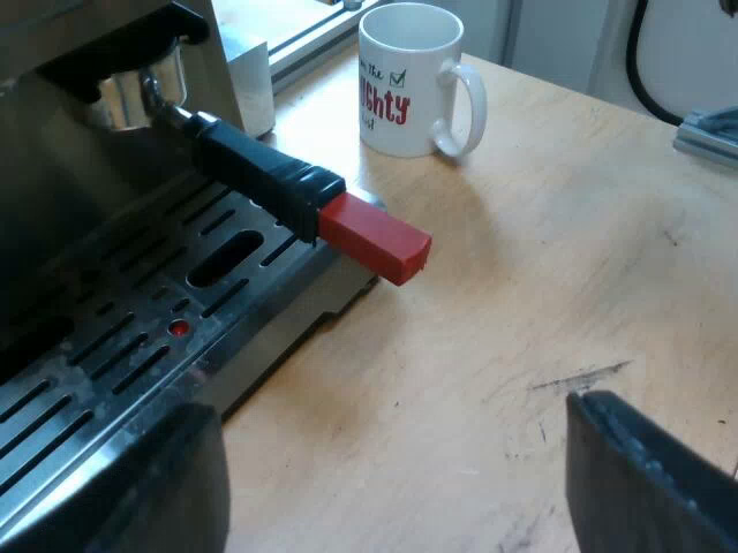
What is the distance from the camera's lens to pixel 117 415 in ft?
1.11

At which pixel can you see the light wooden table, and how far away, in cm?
(554,288), 48.5 cm

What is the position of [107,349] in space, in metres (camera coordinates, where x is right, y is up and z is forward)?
(-0.140, -0.029, 0.365)

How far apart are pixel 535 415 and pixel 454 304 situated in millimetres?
96

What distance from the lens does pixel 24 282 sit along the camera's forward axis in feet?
1.29

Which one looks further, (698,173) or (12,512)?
(698,173)

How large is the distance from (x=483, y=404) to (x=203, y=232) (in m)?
0.20

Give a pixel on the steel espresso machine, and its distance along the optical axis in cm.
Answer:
[69,196], 40.0 cm

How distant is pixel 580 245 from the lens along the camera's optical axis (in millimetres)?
516

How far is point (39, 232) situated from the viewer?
15.46 inches

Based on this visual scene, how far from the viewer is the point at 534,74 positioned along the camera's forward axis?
1474 millimetres

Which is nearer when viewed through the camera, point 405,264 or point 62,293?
point 405,264

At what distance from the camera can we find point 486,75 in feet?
2.23

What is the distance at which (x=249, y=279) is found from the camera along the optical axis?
1.318 feet

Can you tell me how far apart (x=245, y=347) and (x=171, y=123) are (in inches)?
4.78

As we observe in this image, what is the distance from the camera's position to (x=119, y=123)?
32.9 centimetres

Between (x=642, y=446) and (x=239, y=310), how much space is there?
1.024ft

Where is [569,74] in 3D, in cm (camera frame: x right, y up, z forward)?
(38.5, 44.5, 142.3)
